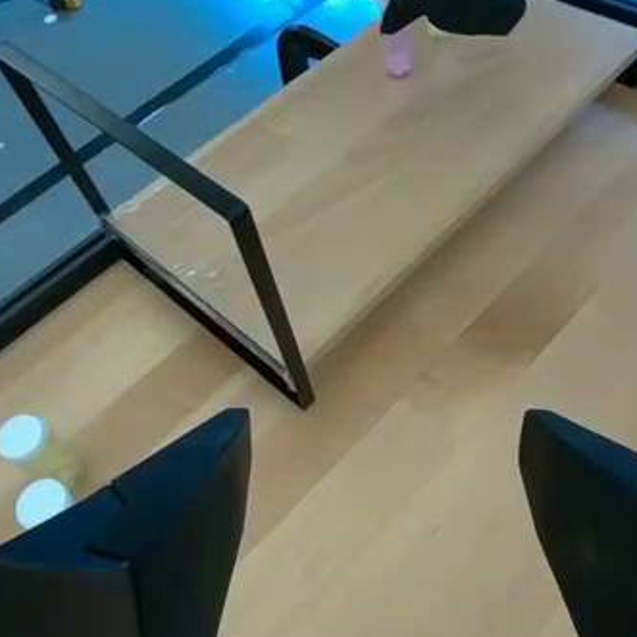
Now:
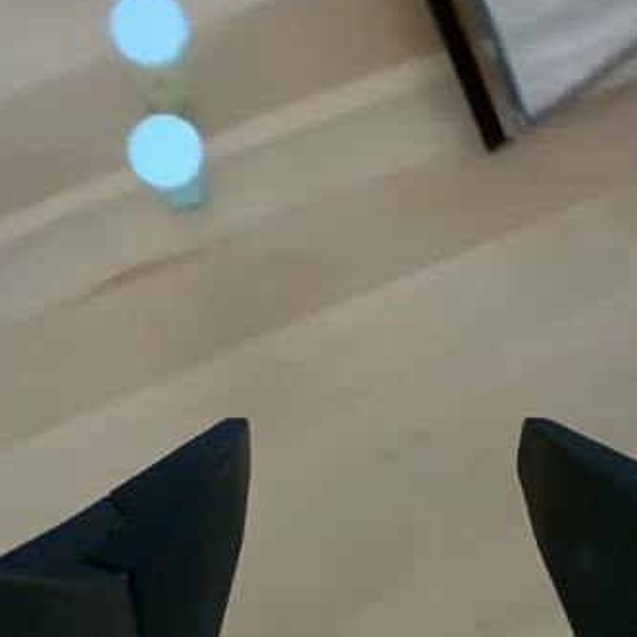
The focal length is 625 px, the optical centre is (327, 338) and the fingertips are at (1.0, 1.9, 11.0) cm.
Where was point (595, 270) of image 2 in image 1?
[422, 452]
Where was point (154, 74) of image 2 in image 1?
[26, 460]
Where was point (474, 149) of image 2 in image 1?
[293, 413]
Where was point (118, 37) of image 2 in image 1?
out of view
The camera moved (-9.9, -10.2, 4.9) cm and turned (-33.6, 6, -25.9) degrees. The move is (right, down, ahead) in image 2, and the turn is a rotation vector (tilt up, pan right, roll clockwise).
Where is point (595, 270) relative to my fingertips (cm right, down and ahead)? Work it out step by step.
Match in image 1: (422, 452)
Lens distortion: small
With the camera's turn undone = (422, 452) rotated by (33.6, -6, 25.9) degrees = (384, 101)
Disparity in x = 384 − 595 = -211 px
Pixels from centre = 384 − 327 = 57 px
Depth = (focal length × move right − pixels from centre × move ahead) / disparity = (625 × (-9.9) − 57 × 4.9) / (-211) = (-6187.5 − 279.3) / (-211) = -6466.8 / (-211) = 30.6 cm
Right of the camera = (x − centre x) × depth / focal length = (595 − 327) × 30.6 / 625 = 13.1 cm
Down from the camera = (y − centre y) × depth / focal length = (270 − 338) × 30.6 / 625 = -3.3 cm
Offset = (right, down, depth) − fingertips = (13.1, -3.3, 30.6) − (1.0, 1.9, 11.0) = (12.1, -5.2, 19.6) cm
Between the fingers? no
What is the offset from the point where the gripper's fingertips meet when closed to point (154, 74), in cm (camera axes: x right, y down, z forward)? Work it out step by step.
Match in image 1: (26, 460)
Lens distortion: small
With the camera's turn undone = (26, 460) rotated by (33.6, -6, 25.9) degrees = (-42, -114)
Disparity in x = -42 − 154 = -196 px
Pixels from centre = -42 − 327 = -369 px
Depth = (focal length × move right − pixels from centre × move ahead) / disparity = (625 × (-9.9) − (-369) × 4.9) / (-196) = (-6187.5 − (-1808.1)) / (-196) = -4379.4 / (-196) = 22.3 cm
Right of the camera = (x − centre x) × depth / focal length = (154 − 327) × 22.3 / 625 = -6.2 cm
Down from the camera = (y − centre y) × depth / focal length = (74 − 338) × 22.3 / 625 = -9.4 cm
Offset = (right, down, depth) − fingertips = (-6.2, -9.4, 22.3) − (1.0, 1.9, 11.0) = (-7.2, -11.3, 11.3) cm
Between the fingers? no
